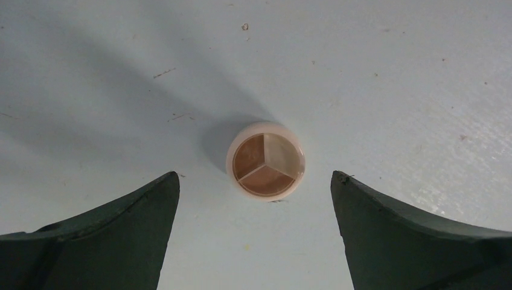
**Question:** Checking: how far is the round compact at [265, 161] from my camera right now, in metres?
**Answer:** about 0.16 m

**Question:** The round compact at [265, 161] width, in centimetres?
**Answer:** about 5 cm

